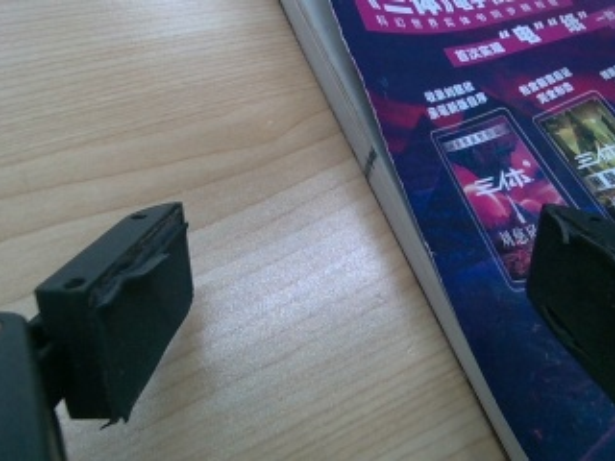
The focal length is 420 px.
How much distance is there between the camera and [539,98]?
0.158 metres

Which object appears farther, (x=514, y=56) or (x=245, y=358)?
(x=514, y=56)

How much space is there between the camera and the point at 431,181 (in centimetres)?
12.8

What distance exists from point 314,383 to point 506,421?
5.0cm

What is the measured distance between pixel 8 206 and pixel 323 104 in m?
0.105

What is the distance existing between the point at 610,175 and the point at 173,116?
0.156 meters

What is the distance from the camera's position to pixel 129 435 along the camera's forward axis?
10.0 cm

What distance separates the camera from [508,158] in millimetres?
141

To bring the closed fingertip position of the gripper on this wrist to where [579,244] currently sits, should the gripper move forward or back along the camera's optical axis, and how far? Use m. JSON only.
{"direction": "back", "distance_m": 0.035}

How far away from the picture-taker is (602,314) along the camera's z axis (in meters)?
0.071

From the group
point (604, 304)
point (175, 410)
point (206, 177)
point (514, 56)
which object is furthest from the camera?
point (514, 56)

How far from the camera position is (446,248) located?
0.388 ft

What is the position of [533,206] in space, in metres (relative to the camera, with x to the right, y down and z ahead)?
(0.075, -0.008, 0.133)

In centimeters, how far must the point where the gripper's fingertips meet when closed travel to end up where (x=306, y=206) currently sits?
3.1

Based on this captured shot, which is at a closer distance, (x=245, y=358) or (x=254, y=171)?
(x=245, y=358)

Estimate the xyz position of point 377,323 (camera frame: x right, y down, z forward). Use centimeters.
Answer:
(2.0, 2.7, 11.9)

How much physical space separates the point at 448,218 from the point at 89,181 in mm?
109

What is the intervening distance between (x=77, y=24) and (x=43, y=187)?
7.3 cm

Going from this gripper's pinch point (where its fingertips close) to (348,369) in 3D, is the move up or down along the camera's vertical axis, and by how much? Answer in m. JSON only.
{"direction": "down", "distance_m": 0.035}

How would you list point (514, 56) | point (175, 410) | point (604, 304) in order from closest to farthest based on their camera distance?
point (604, 304), point (175, 410), point (514, 56)

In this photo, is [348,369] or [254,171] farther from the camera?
[254,171]

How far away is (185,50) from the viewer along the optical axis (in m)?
0.161

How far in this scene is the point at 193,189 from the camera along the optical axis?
0.133 metres

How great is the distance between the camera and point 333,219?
0.437ft

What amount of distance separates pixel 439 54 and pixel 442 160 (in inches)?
2.06

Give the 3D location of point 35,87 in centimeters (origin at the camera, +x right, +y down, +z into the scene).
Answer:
(-9.1, -4.8, 14.5)

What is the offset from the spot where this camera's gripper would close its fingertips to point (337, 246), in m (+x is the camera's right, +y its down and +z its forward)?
(-0.008, 0.003, 0.018)
